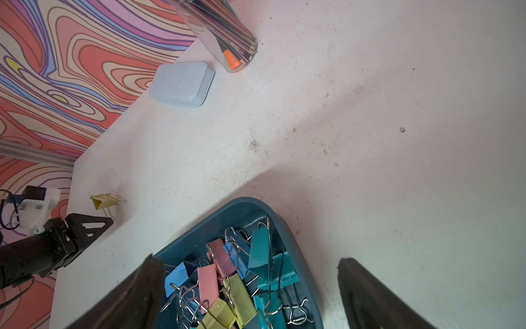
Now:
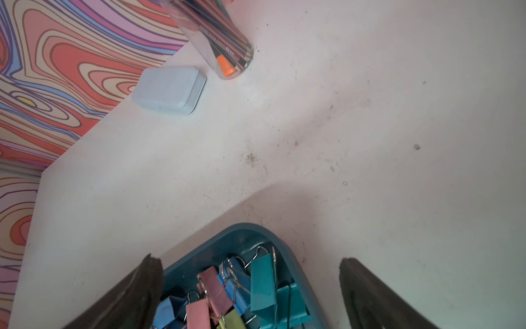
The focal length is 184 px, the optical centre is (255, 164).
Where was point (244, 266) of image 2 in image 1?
[246, 238]
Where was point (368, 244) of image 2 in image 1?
[353, 217]
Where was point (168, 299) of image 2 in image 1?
[182, 264]
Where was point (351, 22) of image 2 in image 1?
[349, 12]
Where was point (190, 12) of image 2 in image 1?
[197, 12]
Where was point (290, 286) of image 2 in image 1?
[283, 253]
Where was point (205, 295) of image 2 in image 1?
[213, 261]
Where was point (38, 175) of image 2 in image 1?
[71, 164]
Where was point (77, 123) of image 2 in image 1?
[102, 117]
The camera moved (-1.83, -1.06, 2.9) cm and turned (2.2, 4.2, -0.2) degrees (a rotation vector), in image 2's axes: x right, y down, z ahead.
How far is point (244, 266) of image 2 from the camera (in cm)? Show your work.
In image 1: (246, 238)
Lens distortion: small, but non-square pixels can throw off triangulation
Depth: about 23.4 cm
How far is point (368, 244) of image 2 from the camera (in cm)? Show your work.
In image 1: (353, 217)
Lens distortion: small
Corrected for the turn = (353, 217) rotated by (-2.2, -4.2, 0.2) degrees = (337, 223)
Parallax in x = 337 - 368 = -31 px
Pixels from centre = 337 - 255 = 82 px
Depth = (focal length * move right - pixels from centre * move ahead) / parallax = (184 * (-1.83) - 82 * 2.9) / (-31) = (-336.72 - 237.8) / (-31) = -574.52 / (-31) = 18.5 cm
